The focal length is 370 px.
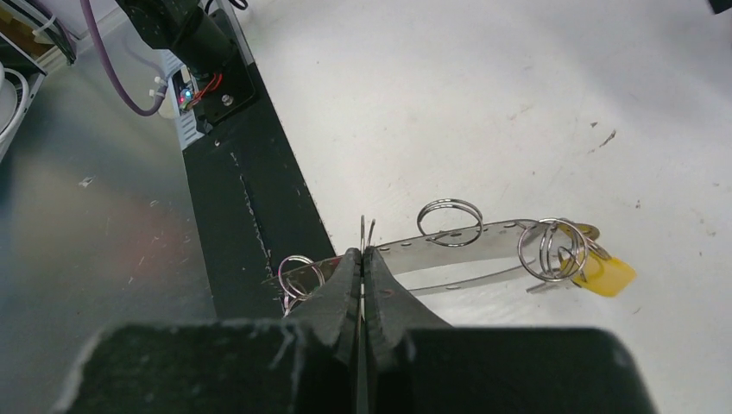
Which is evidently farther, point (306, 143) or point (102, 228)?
point (102, 228)

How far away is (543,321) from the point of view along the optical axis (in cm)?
25.0

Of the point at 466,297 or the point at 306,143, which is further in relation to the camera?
the point at 306,143

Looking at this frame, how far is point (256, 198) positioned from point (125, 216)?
0.607ft

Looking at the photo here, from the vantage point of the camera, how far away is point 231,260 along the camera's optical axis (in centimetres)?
35.8

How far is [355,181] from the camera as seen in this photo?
0.34 m

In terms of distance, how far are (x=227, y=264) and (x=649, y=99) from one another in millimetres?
382

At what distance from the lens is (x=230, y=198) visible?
0.39m

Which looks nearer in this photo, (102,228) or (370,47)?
(370,47)

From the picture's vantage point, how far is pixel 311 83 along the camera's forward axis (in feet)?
1.35

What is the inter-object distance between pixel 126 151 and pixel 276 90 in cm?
22.8

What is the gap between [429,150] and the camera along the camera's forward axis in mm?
329

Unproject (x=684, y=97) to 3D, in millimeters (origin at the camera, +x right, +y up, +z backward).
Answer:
(234, 83, -272)

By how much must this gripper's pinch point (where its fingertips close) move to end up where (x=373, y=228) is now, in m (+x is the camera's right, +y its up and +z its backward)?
(0.007, 0.002, -0.170)

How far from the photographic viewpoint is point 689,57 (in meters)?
0.28

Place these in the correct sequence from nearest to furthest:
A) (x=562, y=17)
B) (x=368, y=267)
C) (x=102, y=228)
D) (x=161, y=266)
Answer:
1. (x=368, y=267)
2. (x=562, y=17)
3. (x=161, y=266)
4. (x=102, y=228)

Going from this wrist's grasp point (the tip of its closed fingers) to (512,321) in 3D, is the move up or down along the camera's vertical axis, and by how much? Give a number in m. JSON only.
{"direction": "down", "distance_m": 0.059}

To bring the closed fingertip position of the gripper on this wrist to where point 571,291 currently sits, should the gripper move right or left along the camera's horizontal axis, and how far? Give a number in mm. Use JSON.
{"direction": "right", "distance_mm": 140}

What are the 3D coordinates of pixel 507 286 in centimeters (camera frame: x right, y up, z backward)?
(10.1, -5.5, -26.6)

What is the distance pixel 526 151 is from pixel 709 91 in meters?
0.13

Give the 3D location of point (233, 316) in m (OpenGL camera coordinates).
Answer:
(-0.120, -0.096, -0.335)

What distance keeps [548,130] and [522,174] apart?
0.04 m

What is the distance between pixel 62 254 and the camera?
453mm

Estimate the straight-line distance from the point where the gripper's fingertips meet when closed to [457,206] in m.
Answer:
0.17

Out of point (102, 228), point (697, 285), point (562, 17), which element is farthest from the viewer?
point (102, 228)

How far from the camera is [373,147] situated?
35.0 centimetres

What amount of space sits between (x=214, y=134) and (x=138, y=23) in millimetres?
134
